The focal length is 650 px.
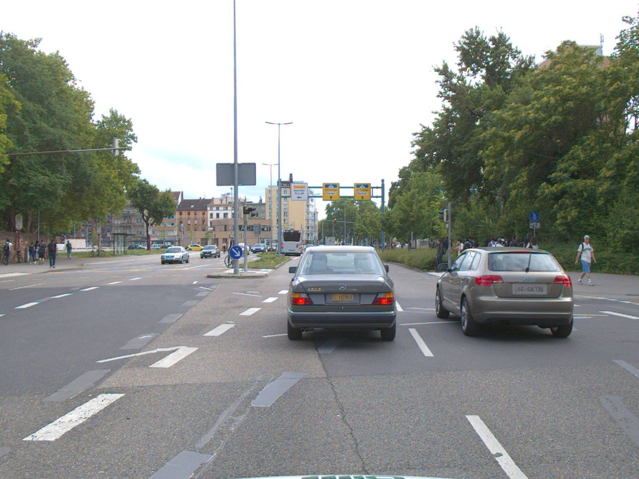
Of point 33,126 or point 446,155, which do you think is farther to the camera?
point 446,155

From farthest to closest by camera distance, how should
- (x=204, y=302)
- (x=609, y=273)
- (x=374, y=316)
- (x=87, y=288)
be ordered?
1. (x=609, y=273)
2. (x=87, y=288)
3. (x=204, y=302)
4. (x=374, y=316)

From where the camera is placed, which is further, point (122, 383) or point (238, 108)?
point (238, 108)

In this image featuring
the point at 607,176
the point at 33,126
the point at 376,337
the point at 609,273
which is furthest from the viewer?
the point at 33,126

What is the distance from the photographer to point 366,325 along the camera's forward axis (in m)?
8.81

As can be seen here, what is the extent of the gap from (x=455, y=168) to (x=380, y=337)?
47.1 meters

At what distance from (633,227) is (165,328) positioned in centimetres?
2518

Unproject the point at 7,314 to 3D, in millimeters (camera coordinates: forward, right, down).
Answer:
(13928, -6717, 1541)

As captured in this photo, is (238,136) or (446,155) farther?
(446,155)

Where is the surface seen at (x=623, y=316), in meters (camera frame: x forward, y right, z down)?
(13.63, 6.40, 1.54)

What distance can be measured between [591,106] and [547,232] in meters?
7.29

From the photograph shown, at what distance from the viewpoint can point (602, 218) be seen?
32.0 meters

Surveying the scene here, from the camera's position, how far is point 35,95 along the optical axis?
49128mm

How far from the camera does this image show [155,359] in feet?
27.3

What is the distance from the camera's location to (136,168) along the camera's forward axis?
6329 cm

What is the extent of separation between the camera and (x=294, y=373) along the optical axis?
7507 mm

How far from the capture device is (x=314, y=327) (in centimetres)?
892

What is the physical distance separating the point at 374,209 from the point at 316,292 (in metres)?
65.5

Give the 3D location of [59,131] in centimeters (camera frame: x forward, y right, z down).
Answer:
(4839, -1948, -768)

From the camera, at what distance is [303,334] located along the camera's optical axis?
10644 mm

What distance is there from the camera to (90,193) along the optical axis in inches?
2221

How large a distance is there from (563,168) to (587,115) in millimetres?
3570

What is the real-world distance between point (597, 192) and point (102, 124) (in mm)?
44272
